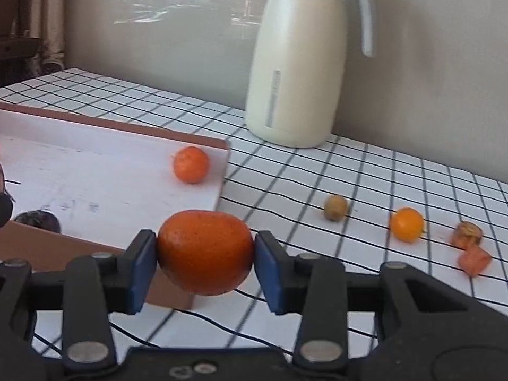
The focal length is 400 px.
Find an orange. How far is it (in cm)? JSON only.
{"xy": [205, 250], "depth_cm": 13.0}
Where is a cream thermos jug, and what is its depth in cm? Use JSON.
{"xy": [299, 52], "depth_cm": 49.7}
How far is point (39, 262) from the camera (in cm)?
26.4
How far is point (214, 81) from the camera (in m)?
0.722
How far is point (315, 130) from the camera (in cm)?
53.9
